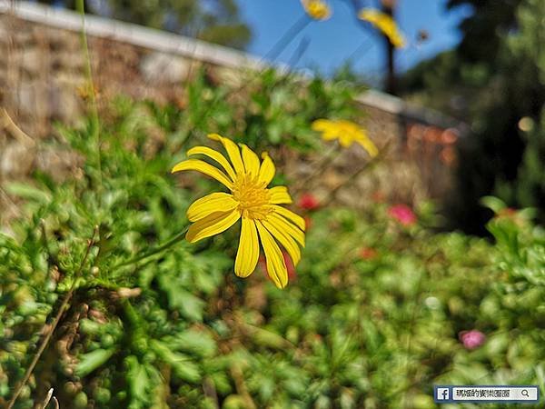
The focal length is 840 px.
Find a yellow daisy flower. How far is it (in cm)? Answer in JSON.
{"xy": [246, 208], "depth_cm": 27.2}
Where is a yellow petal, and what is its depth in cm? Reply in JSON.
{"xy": [273, 258], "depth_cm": 27.4}
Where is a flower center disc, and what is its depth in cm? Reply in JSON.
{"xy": [252, 196], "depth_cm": 27.5}
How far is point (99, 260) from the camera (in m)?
0.305
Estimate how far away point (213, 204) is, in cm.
25.8
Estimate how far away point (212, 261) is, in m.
0.375
